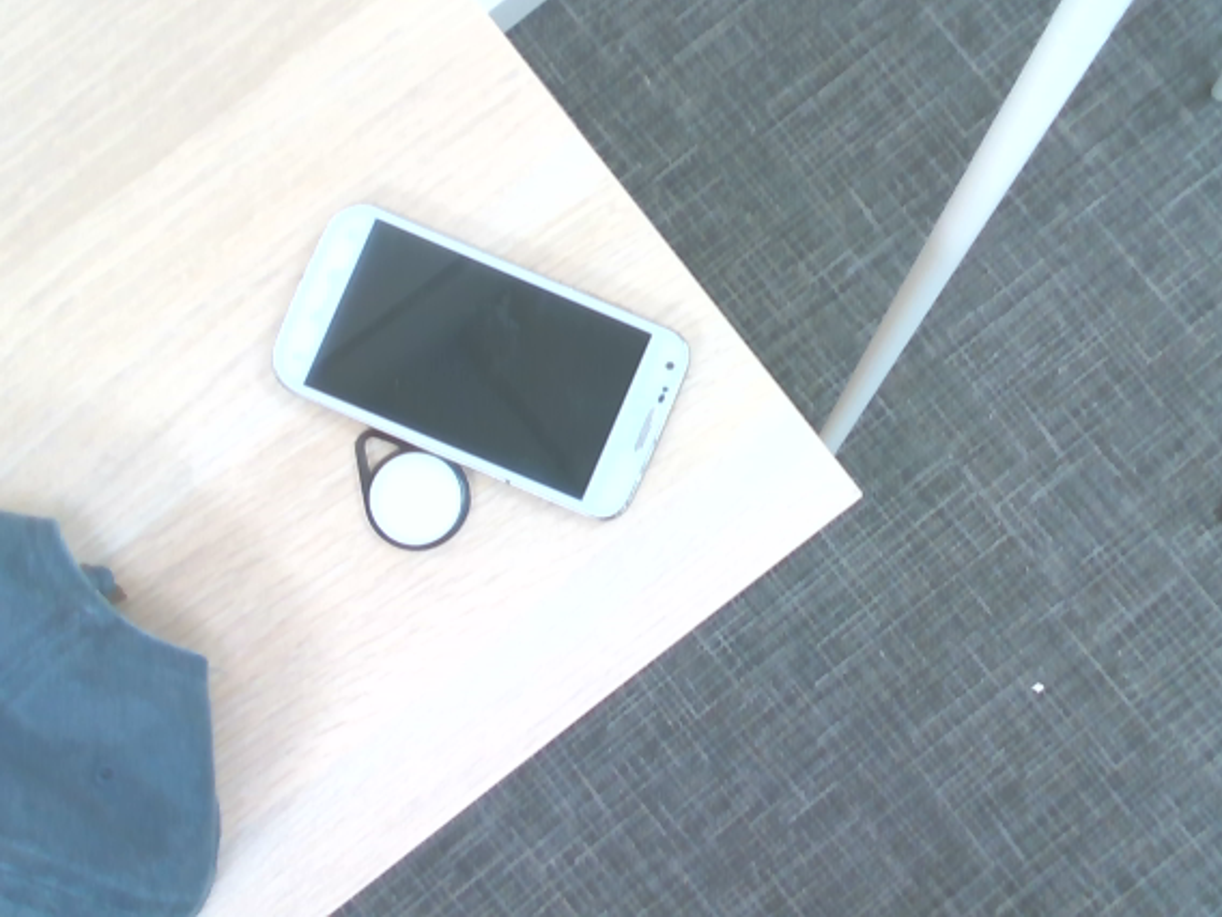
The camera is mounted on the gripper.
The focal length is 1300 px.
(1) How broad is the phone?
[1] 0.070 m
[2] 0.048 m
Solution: [1]
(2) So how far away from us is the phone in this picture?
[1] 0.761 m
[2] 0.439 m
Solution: [2]
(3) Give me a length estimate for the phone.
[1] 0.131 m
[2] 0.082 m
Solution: [1]
